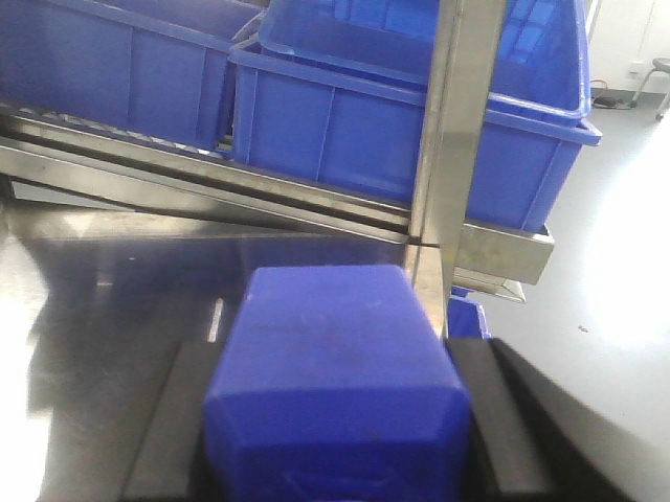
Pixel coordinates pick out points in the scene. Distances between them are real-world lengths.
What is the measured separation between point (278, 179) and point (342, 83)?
0.156m

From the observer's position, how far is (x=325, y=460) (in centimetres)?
7.6

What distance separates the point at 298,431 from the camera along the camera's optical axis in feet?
0.251

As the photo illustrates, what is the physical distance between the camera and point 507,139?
68.6cm

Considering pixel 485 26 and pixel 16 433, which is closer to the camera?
pixel 16 433

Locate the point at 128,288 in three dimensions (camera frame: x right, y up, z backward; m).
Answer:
(-0.216, -0.057, -0.552)

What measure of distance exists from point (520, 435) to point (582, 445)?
12 millimetres

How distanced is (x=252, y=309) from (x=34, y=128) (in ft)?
2.511

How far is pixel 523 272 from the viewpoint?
735 mm

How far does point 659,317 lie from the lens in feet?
6.910

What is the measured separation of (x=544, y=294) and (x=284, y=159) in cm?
178.9

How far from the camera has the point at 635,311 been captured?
213.5 cm

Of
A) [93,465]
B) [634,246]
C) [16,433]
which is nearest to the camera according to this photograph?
[93,465]

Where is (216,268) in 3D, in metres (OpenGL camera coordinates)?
(-0.136, -0.040, -0.603)

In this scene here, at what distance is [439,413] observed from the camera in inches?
3.05

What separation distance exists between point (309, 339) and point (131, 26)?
2.424ft

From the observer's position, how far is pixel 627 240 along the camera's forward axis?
2.731 meters

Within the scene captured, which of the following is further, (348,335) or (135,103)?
(135,103)

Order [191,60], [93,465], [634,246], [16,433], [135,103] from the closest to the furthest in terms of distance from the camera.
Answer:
1. [93,465]
2. [16,433]
3. [191,60]
4. [135,103]
5. [634,246]

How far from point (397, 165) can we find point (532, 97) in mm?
336

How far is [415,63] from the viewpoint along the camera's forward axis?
94.5 centimetres

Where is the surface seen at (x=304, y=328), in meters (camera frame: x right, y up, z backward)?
(-0.005, -0.017, -0.095)

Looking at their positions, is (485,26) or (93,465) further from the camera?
(485,26)
